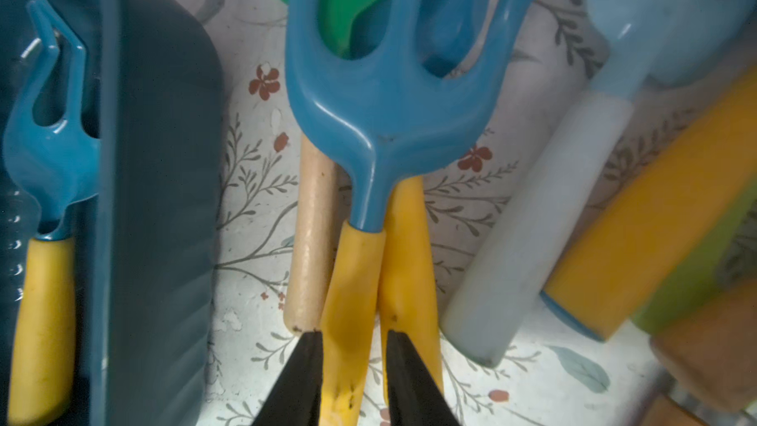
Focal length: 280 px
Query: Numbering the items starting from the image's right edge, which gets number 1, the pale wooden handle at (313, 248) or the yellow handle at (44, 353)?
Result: The pale wooden handle.
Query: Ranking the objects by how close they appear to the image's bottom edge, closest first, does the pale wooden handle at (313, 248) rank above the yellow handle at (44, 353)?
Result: No.
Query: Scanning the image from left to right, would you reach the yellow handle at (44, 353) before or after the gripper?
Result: Before.
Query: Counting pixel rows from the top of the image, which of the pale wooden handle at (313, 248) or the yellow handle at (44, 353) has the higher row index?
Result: The yellow handle.
